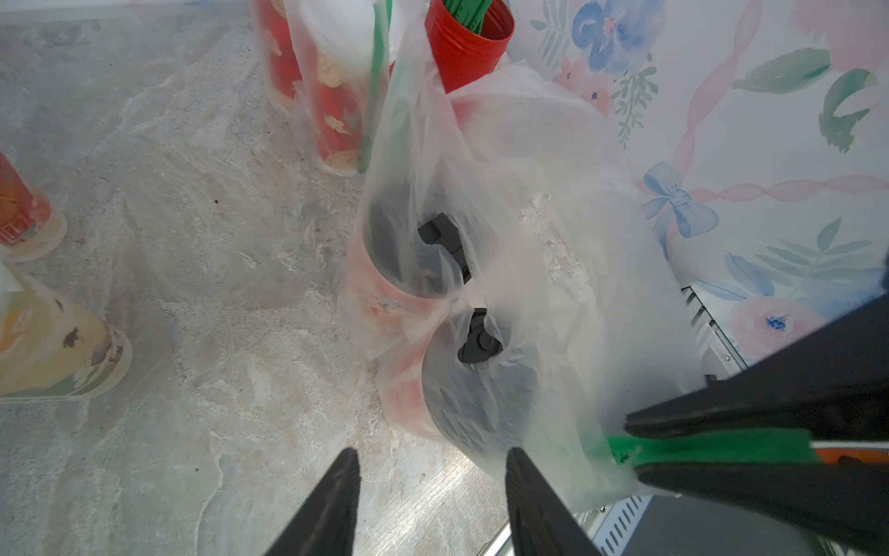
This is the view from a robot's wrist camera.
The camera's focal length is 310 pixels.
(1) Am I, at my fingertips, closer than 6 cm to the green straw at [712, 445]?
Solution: No
